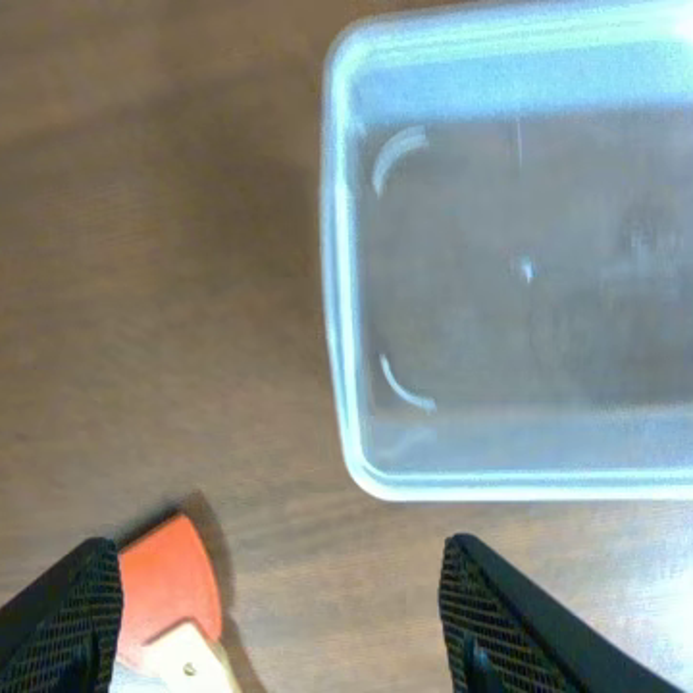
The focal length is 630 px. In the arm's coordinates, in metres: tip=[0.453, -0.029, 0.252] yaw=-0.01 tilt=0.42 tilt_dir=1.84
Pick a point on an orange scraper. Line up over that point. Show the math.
Orange scraper: pixel (170, 651)
Where the gripper would land: (340, 382)
Error right in the image ≈ -0.095 m
Error up in the image ≈ -0.157 m
Image right, in the arm's axes = (cos(yaw), sin(yaw)) = (cos(-0.01), sin(-0.01)) = (1.000, -0.010)
Image up, in the arm's axes = (-sin(yaw), cos(yaw)) = (0.010, 1.000)
Move = error right * image right + error up * image up = -0.095 * (1.000, -0.010) + (-0.157) * (0.010, 1.000) = (-0.097, -0.156) m
Target = tip + move = (0.453, -0.029) + (-0.097, -0.156) = (0.356, -0.185) m
Distance to move = sqrt((-0.097)^2 + (-0.156)^2) = 0.184 m
Lined up to begin with (within 0.02 m)? 0.184 >= 0.02, so no
